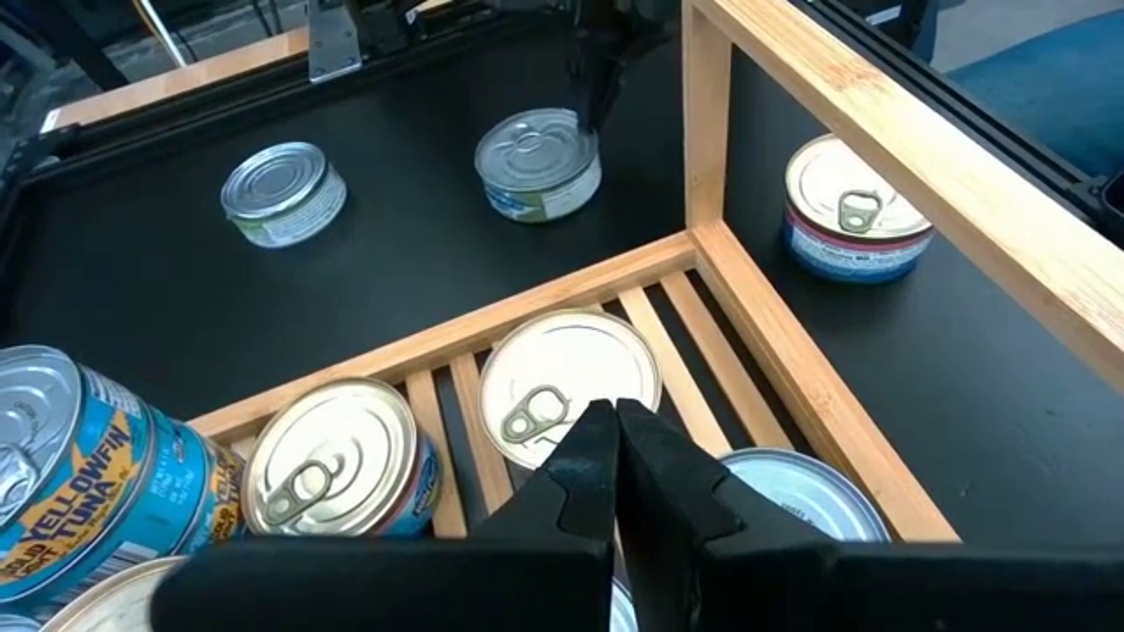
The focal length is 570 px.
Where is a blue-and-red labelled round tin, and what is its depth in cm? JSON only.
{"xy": [856, 236], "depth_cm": 29.3}
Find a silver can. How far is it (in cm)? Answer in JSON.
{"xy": [536, 155], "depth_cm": 38.6}
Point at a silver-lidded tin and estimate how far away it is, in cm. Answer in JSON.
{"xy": [283, 195], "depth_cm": 40.6}
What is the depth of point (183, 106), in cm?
56.0
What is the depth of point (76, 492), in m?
0.19
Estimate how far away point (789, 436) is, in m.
0.28
